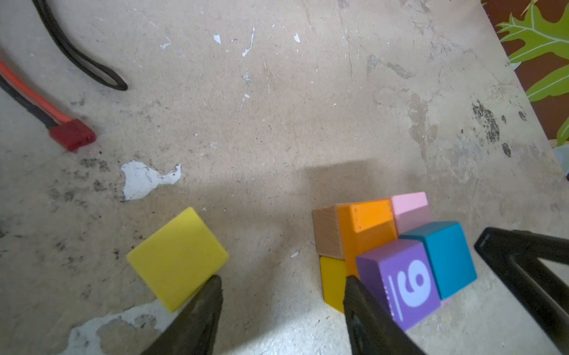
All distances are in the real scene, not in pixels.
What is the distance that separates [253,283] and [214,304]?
40 millimetres

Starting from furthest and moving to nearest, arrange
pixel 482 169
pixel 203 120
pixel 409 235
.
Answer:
pixel 482 169
pixel 203 120
pixel 409 235

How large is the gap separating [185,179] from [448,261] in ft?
0.486

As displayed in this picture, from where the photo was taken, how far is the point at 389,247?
10.0 cm

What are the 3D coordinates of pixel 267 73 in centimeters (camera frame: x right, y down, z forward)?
(-1.2, -7.7, 16.1)

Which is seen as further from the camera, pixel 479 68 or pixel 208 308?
pixel 479 68

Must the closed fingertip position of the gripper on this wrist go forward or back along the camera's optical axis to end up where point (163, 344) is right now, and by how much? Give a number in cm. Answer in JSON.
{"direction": "back", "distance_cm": 3.6}

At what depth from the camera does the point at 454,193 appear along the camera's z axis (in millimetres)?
207

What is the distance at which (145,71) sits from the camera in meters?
0.129

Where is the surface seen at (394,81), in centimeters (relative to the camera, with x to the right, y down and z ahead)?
(12.1, -9.5, 21.6)

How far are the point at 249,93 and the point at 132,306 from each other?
0.458ft

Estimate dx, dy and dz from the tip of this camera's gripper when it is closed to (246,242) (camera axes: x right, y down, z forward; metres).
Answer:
(-0.022, -0.011, 0.032)

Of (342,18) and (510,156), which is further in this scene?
(510,156)

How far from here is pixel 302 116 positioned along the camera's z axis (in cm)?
16.3

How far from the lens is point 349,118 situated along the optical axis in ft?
0.590

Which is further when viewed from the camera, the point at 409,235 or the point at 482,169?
the point at 482,169

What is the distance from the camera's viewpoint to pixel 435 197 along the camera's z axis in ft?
0.640

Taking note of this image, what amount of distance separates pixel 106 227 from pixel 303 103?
0.150m

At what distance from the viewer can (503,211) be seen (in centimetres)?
23.0

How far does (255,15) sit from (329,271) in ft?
0.649

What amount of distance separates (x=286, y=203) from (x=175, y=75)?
111mm

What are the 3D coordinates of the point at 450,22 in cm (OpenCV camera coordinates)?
(25.0, -21.2, 29.6)

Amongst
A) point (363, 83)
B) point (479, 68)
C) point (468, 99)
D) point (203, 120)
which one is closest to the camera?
point (203, 120)

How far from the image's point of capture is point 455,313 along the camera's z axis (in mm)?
170

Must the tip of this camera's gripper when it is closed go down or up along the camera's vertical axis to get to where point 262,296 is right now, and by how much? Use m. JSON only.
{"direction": "down", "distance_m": 0.018}

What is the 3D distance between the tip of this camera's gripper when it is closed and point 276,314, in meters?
0.040

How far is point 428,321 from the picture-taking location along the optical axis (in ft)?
0.522
